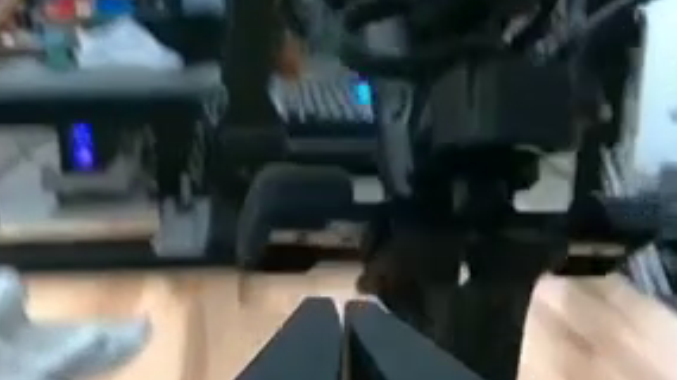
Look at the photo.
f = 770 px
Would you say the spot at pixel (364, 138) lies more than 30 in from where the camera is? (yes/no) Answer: yes
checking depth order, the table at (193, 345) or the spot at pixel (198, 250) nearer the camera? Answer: table at (193, 345)
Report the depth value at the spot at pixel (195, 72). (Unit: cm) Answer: 130.9
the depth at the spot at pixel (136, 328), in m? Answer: 0.640
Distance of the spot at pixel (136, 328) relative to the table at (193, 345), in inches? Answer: 2.1
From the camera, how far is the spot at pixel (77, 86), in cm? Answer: 121.9
